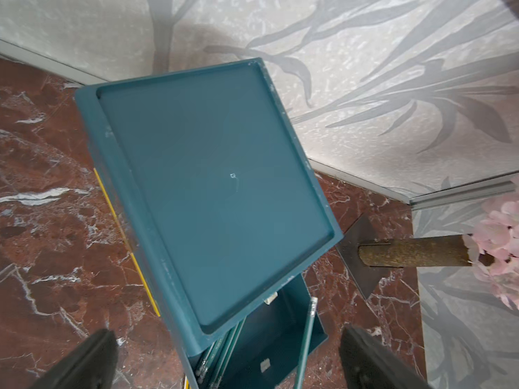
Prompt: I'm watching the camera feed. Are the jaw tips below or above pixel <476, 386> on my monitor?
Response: above

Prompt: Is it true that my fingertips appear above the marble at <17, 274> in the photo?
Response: no

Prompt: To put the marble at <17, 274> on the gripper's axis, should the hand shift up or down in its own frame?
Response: down

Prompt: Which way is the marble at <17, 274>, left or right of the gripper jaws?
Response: left

